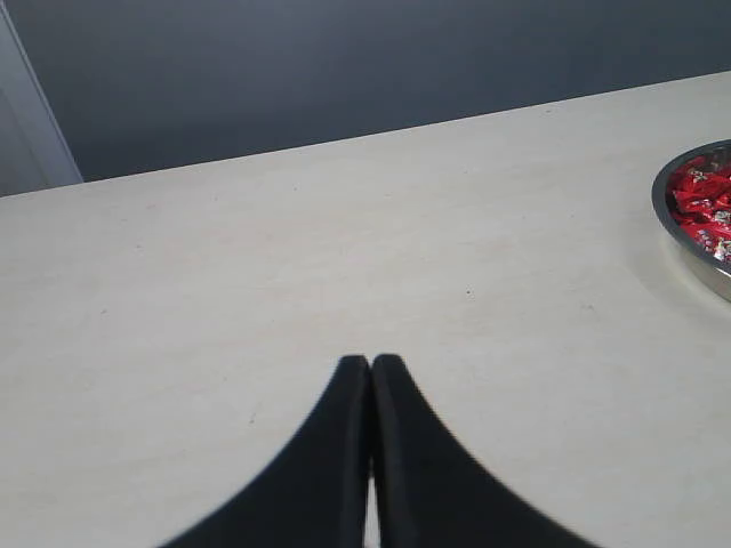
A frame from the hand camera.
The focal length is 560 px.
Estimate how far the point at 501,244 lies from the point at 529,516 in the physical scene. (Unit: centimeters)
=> 42.5 centimeters
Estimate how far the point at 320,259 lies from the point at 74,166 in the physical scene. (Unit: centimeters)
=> 59.0 centimeters
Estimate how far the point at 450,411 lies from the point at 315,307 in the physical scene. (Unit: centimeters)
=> 14.2 centimeters
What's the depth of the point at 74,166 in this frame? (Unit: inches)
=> 34.9 inches
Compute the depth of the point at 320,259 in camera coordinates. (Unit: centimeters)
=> 48.9 centimeters
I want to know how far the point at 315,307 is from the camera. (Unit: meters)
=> 0.435 meters
